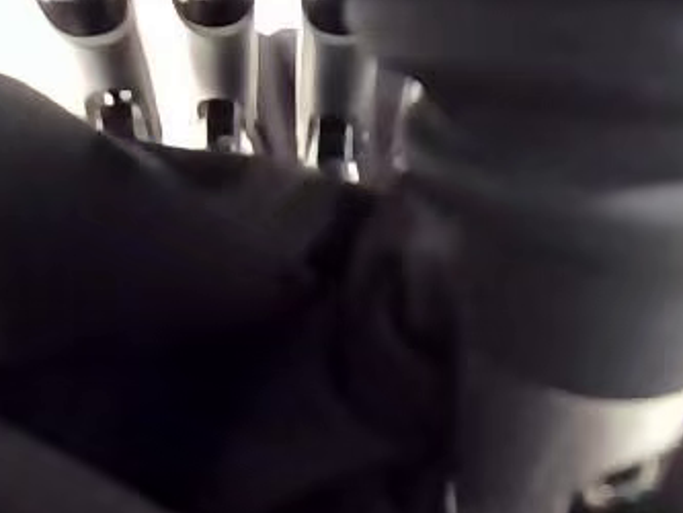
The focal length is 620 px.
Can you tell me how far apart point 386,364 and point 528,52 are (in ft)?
0.181

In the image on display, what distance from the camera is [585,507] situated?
8.7 centimetres

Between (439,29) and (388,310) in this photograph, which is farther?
(388,310)

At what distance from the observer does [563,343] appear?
7.0cm

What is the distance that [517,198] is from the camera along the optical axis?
0.203 ft

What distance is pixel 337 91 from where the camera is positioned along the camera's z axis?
14.0cm

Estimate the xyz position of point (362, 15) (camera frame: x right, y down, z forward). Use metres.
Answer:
(0.002, -0.025, 0.066)

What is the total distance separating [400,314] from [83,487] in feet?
0.176

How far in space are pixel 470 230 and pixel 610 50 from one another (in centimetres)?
2.1

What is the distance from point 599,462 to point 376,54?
5.7 cm

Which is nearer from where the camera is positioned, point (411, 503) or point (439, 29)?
point (439, 29)

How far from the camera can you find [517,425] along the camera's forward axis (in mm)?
79

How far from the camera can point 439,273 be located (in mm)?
93

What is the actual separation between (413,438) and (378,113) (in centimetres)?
8.1

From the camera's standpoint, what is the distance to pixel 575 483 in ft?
0.271

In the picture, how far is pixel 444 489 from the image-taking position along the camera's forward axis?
93 millimetres

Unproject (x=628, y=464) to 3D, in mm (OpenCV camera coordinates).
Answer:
(36, 26, 81)

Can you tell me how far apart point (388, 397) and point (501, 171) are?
0.047 m

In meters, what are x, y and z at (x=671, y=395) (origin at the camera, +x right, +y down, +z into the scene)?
(0.037, 0.016, 0.074)

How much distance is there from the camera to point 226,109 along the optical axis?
14.6 cm

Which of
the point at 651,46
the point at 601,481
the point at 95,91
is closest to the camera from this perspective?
the point at 651,46

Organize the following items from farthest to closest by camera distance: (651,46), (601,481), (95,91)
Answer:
(95,91)
(601,481)
(651,46)
